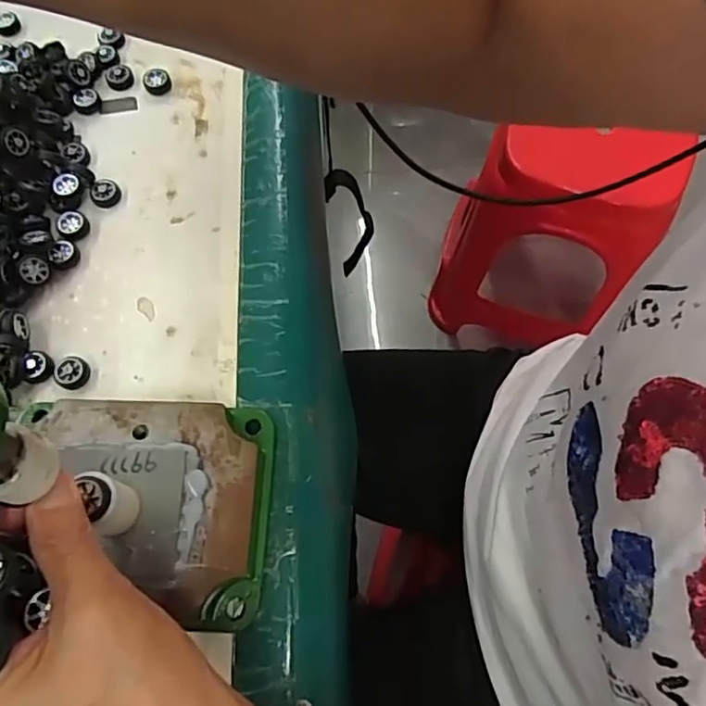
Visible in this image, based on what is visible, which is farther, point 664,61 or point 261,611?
point 261,611

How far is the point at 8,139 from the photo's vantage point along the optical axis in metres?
0.387

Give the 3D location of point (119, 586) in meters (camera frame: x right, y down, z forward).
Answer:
(-0.080, 0.080, 0.205)

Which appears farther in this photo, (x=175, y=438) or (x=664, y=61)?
(x=175, y=438)

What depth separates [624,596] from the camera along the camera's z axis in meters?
0.246

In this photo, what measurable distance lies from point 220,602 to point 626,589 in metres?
0.195

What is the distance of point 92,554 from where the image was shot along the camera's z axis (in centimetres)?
21.0

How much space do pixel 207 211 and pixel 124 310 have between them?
0.089m

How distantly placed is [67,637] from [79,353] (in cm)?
21.3

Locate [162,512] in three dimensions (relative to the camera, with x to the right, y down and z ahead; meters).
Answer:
(-0.094, 0.078, 0.292)

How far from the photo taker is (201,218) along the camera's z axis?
16.01 inches

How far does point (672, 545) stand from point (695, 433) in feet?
0.142

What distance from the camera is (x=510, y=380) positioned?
0.521 metres

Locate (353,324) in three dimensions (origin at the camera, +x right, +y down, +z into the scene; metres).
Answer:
(0.001, -0.058, 1.225)

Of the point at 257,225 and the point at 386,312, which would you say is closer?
the point at 257,225

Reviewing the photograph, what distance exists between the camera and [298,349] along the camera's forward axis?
37.5 cm

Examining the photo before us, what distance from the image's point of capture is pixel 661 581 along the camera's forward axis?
0.226 meters

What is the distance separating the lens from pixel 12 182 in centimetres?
39.4

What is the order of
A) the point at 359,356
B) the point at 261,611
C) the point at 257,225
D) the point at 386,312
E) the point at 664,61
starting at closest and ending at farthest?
the point at 664,61 < the point at 261,611 < the point at 257,225 < the point at 359,356 < the point at 386,312

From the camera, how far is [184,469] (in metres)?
0.303

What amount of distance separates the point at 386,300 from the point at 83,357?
923 millimetres

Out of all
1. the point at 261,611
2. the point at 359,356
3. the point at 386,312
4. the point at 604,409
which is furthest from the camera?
the point at 386,312

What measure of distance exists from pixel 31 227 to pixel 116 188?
60 millimetres
